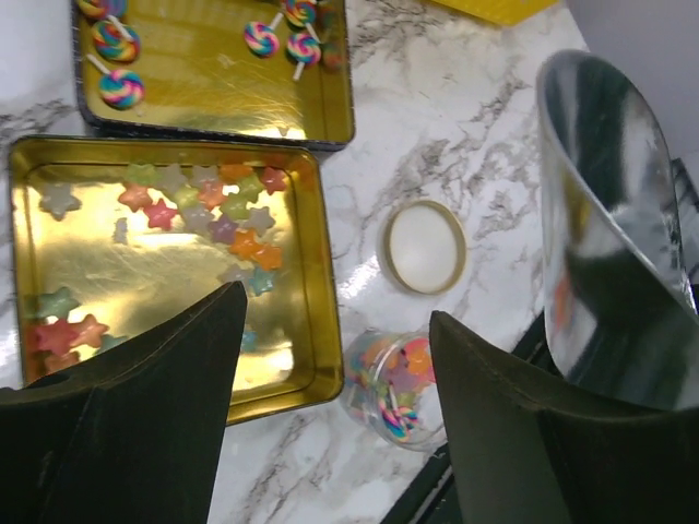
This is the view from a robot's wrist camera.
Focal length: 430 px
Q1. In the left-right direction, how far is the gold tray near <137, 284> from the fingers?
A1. left by 0.133 m

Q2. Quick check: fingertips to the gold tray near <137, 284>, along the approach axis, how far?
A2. 0.086 m

